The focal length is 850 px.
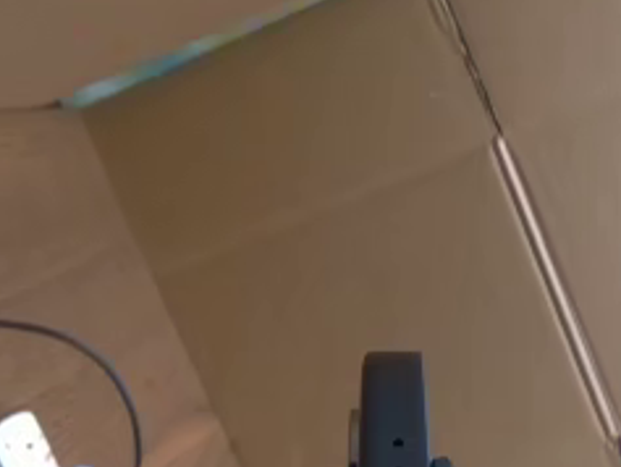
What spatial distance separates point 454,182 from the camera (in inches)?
37.42

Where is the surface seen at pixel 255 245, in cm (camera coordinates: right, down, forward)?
(-6.1, 1.3, 101.5)

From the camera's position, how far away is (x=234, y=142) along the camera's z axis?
100.2 cm

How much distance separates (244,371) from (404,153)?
325 millimetres

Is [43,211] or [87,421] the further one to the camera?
[43,211]

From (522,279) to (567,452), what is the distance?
21.3 centimetres

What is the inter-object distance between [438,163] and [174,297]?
0.355 meters

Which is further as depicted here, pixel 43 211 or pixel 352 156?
pixel 352 156

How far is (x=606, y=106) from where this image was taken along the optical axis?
2.957ft

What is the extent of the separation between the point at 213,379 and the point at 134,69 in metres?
0.375

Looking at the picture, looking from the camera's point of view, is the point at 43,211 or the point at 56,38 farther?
the point at 43,211

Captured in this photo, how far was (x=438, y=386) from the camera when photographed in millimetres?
991

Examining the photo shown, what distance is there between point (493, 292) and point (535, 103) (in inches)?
8.60

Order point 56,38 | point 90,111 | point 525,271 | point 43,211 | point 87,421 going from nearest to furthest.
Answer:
point 56,38
point 87,421
point 43,211
point 525,271
point 90,111

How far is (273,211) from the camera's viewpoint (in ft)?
3.292

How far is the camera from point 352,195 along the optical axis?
979mm

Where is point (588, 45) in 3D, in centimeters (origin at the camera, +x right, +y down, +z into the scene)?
(30.3, -20.4, 89.5)

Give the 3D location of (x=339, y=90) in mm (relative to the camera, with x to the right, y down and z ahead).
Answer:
(35, -161, 964)

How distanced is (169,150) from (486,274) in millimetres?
395

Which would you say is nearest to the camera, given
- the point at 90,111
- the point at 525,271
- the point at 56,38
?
the point at 56,38

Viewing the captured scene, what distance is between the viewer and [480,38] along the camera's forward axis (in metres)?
0.920

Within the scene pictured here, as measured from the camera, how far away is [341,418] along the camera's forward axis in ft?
3.363

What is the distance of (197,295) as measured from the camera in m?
1.040
